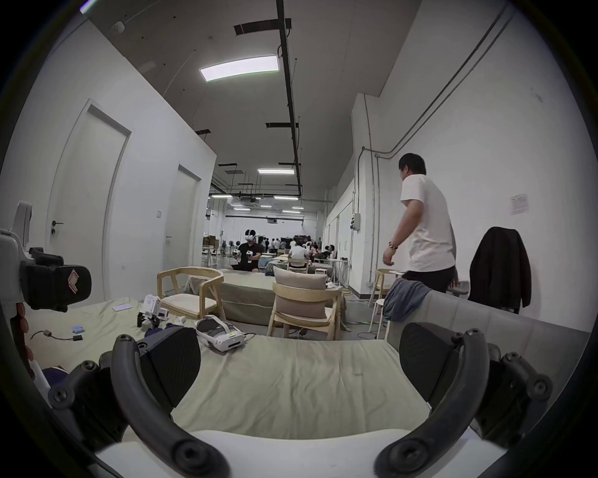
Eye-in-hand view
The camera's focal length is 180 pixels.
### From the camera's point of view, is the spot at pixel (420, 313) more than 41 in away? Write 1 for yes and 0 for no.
0

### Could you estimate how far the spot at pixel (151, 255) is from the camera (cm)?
Close to 206.0 cm.

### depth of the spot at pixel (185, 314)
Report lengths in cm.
Looks like 109.6 cm.

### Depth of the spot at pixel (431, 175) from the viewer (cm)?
Around 207.8 cm.

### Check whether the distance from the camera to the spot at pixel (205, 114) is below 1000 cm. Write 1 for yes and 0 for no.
1

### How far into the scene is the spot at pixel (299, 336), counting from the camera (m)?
The camera is 1.776 m from the spot at pixel (299, 336).

